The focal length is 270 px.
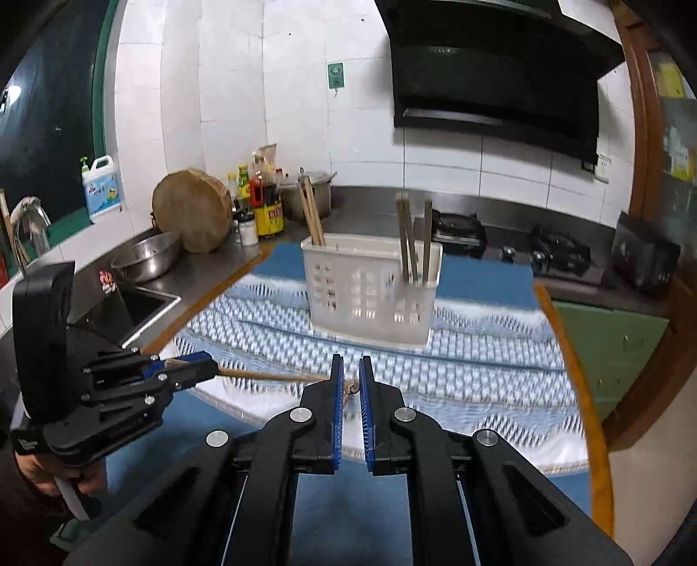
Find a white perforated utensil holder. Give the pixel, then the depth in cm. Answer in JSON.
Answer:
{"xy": [370, 292], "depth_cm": 36.2}

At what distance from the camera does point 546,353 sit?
0.338m

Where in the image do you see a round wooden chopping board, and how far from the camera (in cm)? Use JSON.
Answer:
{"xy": [192, 213], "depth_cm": 76.0}

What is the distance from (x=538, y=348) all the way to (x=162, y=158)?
1357 mm

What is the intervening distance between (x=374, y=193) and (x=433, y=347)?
2.912 feet

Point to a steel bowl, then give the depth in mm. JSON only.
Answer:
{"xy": [148, 257], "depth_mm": 641}

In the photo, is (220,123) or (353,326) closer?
(353,326)

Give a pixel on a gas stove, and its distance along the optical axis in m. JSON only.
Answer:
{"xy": [558, 253], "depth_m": 0.707}

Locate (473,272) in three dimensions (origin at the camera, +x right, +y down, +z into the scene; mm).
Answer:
(283, -53, 554)

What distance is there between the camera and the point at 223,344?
414mm

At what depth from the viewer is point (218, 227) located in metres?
0.765

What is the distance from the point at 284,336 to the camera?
0.432 m

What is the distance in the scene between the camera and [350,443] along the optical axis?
10.55 inches

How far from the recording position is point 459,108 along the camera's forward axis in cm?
77.4

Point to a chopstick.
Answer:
[270, 375]

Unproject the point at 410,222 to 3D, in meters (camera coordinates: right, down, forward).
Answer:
(0.064, -0.075, 0.261)

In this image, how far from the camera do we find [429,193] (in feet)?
3.381

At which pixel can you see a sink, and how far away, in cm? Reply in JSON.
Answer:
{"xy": [140, 305], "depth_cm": 56.6}

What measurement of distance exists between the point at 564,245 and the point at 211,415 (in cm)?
109.3

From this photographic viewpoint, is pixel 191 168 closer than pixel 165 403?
No

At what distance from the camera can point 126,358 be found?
0.157 metres

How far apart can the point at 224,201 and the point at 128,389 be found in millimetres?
738

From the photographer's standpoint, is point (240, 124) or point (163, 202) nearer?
point (163, 202)
